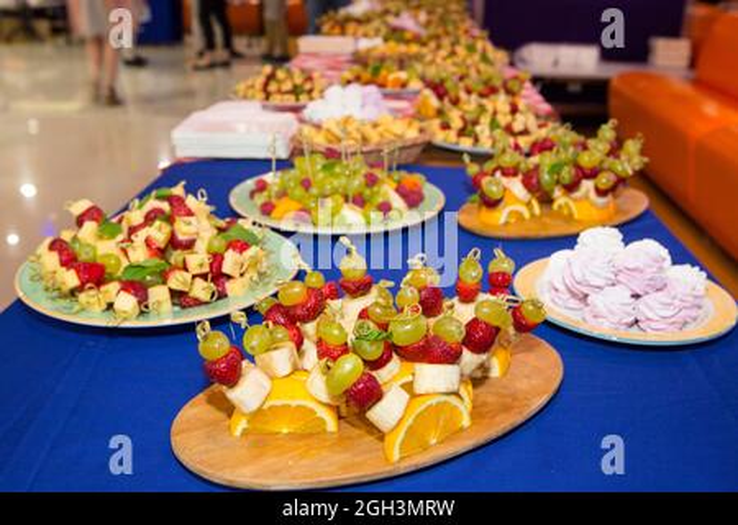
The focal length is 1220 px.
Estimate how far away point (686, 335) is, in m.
1.10
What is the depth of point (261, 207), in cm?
143.2
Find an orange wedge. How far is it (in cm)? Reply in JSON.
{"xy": [287, 410], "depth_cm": 95.3}
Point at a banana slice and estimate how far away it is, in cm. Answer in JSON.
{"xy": [250, 389], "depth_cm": 94.4}
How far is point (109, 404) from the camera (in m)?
1.02
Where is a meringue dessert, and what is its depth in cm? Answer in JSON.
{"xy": [624, 284], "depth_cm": 111.7}
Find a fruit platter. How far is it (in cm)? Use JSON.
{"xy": [368, 379], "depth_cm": 90.9}
